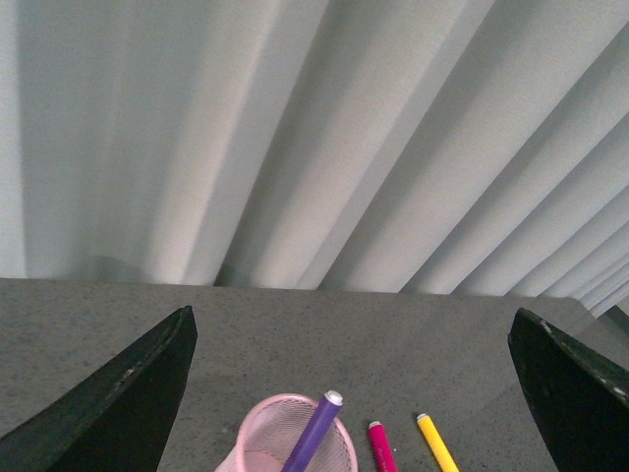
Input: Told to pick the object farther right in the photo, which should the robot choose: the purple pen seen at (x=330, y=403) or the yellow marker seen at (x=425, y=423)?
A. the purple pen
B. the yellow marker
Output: B.
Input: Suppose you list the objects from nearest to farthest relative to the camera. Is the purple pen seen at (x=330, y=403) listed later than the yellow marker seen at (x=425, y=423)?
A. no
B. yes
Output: A.
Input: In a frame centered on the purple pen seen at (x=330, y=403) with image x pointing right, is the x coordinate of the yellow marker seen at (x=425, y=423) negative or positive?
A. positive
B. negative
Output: A.
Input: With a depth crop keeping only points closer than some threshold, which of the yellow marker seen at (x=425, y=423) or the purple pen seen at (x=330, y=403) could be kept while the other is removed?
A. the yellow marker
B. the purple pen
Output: B.
